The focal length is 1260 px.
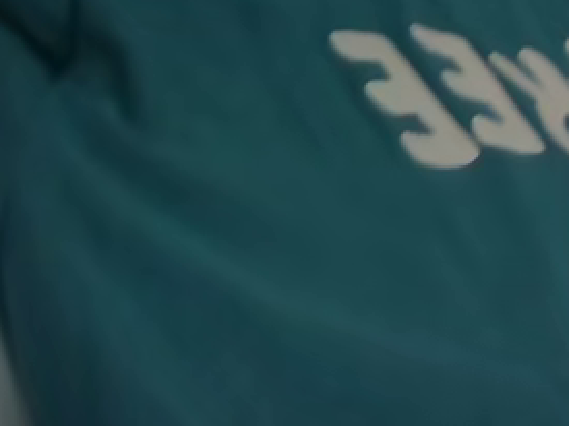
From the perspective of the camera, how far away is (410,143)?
0.366 m

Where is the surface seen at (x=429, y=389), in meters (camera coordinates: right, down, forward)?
(0.032, 0.039, 0.288)

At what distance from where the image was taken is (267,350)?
266 millimetres

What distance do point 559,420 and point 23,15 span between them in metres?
0.157

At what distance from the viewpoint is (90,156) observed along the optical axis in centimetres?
27.2

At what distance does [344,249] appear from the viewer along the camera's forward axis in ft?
1.021

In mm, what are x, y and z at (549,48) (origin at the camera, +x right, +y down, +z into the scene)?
(94, -59, 466)

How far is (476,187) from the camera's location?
37.2 cm

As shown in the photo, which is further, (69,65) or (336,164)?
(336,164)

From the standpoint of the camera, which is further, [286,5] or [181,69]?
[286,5]

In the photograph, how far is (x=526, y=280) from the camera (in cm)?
35.4

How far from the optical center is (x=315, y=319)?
0.282m

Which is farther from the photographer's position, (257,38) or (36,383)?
(257,38)

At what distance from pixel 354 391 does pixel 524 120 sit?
171 mm

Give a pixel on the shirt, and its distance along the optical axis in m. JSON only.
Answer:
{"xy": [311, 333], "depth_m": 0.277}

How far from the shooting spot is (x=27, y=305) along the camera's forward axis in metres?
0.238

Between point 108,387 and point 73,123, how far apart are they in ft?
0.228
